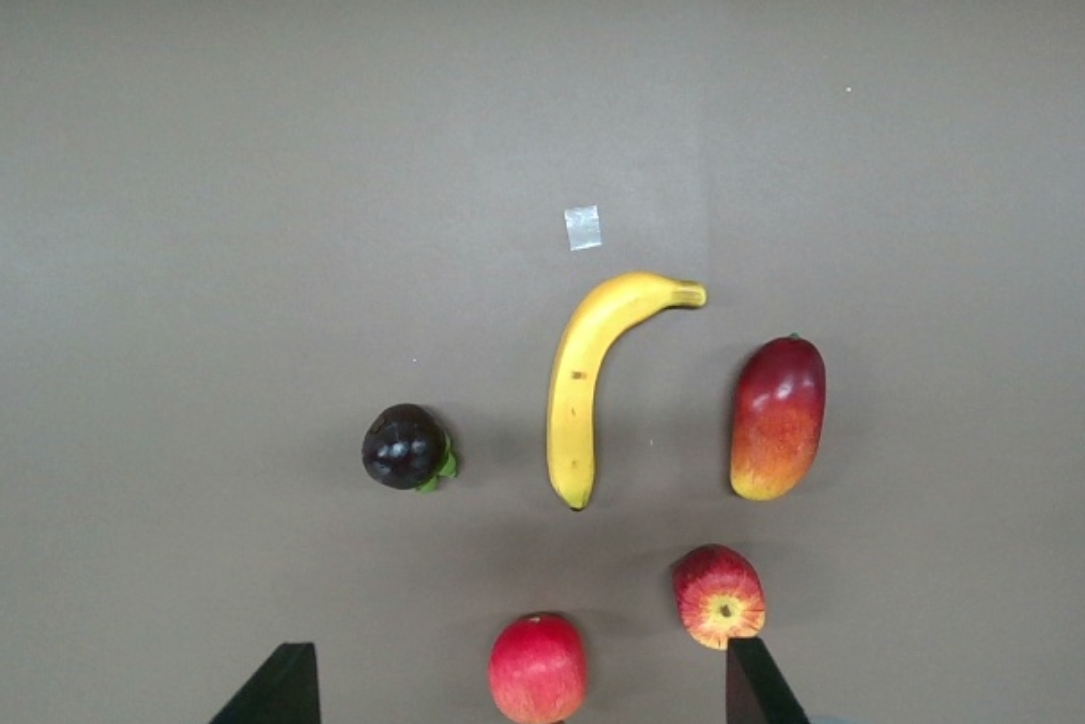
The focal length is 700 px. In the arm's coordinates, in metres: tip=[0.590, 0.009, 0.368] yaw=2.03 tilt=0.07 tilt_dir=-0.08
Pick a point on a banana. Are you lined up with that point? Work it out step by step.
Banana: pixel (626, 297)
Spot straight below the gripper: (573, 410)
Error right in the image ≈ 0.039 m
Error up in the image ≈ 0.079 m
Image right, in the arm's axes = (cos(yaw), sin(yaw)) = (cos(2.03), sin(2.03)) = (-0.443, 0.896)
Image up, in the arm's axes = (-sin(yaw), cos(yaw)) = (-0.896, -0.443)
Move = error right · image right + error up · image up = 0.039 · (-0.443, 0.896) + 0.079 · (-0.896, -0.443) = (-0.088, 0.000) m
Goal = tip + move = (0.590, 0.009) + (-0.088, 0.000) = (0.502, 0.009) m
Distance to move = √((-0.088)² + 0.000²) = 0.088 m
Lined up (within 0.02 m)? 0.088 ≥ 0.02, so no
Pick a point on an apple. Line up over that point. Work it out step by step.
Apple: pixel (717, 587)
Spot straight below the gripper: (573, 410)
Error right in the image ≈ 0.103 m
Error up in the image ≈ -0.127 m
Image right, in the arm's axes = (cos(yaw), sin(yaw)) = (cos(2.03), sin(2.03)) = (-0.443, 0.896)
Image up, in the arm's axes = (-sin(yaw), cos(yaw)) = (-0.896, -0.443)
Move = error right · image right + error up · image up = 0.103 · (-0.443, 0.896) + (-0.127) · (-0.896, -0.443) = (0.068, 0.149) m
Goal = tip + move = (0.590, 0.009) + (0.068, 0.149) = (0.658, 0.158) m
Distance to move = √(0.068² + 0.149²) = 0.164 m
Lined up before the move (within 0.02 m)? 0.164 ≥ 0.02, so no
